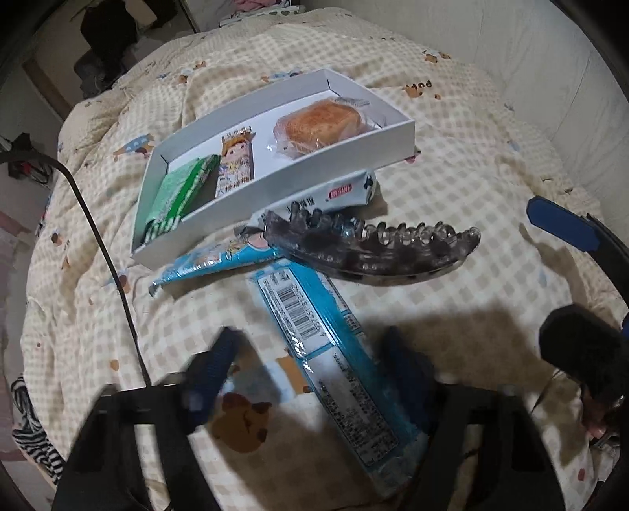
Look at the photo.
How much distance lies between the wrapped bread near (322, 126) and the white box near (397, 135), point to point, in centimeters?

6 cm

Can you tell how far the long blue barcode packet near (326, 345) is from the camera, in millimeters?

I'd estimate 106 mm.

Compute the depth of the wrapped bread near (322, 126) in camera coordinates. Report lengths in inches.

Roughly 7 in.

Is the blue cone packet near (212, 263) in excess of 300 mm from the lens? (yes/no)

No.

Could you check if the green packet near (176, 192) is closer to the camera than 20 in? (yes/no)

Yes.

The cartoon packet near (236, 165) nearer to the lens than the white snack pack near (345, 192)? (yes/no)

No.

